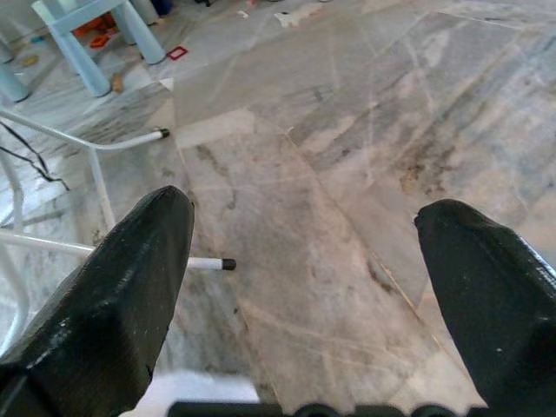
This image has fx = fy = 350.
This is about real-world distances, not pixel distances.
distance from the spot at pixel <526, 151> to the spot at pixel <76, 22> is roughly 1396 mm
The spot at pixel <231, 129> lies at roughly 1086 mm from the camera.
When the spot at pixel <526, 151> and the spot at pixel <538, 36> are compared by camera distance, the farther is the spot at pixel <538, 36>.
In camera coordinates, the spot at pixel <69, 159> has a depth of 1172 mm.
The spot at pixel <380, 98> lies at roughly 1025 mm from the camera.
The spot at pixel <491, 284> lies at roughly 69 mm from the camera.
